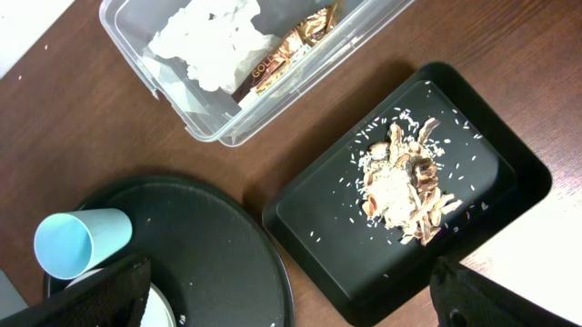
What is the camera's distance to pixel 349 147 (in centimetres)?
36.5

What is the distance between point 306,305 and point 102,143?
0.36m

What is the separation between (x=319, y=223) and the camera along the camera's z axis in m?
0.38

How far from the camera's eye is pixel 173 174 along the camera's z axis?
0.41m

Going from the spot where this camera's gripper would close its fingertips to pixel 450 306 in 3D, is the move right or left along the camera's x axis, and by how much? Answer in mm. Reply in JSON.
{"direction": "right", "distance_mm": 46}

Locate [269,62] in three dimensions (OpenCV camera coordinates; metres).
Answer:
(-0.021, -0.114, 0.335)

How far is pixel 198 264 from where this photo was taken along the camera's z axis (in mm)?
401

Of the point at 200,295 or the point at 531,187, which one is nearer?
the point at 531,187

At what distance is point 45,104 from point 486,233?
2.004 ft

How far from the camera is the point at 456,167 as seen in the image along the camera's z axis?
0.35m

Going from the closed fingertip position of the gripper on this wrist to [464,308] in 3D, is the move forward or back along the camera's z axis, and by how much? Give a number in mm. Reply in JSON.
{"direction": "back", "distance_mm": 18}

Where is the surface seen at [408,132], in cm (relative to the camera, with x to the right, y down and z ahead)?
(14.4, -3.6, 35.2)

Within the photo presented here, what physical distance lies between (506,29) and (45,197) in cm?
65.7

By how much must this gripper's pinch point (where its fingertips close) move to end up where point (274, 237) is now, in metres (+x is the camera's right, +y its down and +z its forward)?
(-0.017, 0.057, 0.266)

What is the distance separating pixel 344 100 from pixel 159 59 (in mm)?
229

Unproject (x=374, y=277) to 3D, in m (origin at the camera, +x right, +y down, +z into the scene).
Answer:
(0.107, 0.144, 0.367)

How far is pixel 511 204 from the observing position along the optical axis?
1.077ft

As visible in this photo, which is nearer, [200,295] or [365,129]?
[365,129]

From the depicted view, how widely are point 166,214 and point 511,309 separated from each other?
40.6cm

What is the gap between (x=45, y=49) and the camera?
430mm

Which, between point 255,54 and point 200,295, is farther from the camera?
point 200,295

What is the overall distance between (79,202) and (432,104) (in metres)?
0.50

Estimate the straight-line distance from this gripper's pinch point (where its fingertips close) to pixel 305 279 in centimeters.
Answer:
31.2

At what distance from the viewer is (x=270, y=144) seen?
0.38m

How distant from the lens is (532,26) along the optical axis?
33.3cm
